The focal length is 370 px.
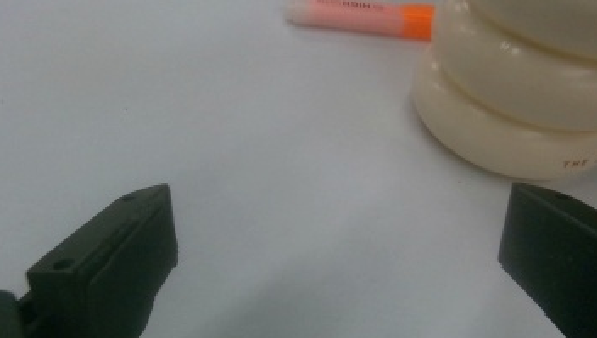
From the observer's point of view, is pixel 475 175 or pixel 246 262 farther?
pixel 475 175

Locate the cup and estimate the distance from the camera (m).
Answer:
(536, 82), 0.138 m

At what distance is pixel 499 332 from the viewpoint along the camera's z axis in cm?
13.4

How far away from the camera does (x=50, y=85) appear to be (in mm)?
204

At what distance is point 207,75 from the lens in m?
0.218

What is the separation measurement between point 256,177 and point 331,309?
0.069m

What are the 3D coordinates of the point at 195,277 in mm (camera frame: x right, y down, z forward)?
(-39, 42, 140)

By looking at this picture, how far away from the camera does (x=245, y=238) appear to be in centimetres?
15.2

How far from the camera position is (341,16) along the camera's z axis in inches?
9.87

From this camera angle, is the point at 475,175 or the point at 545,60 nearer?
the point at 545,60

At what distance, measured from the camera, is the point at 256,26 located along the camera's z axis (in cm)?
25.4

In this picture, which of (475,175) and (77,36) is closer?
(475,175)

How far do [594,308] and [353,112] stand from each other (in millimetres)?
156

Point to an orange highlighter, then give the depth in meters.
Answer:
(358, 12), 0.251 meters

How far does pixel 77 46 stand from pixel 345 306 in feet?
0.717

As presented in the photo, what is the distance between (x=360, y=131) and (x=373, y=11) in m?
0.105

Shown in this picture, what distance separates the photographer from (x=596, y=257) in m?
0.060

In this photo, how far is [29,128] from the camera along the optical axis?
18.4 centimetres

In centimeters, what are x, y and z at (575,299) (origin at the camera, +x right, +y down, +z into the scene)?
(4.9, 2.3, 6.4)
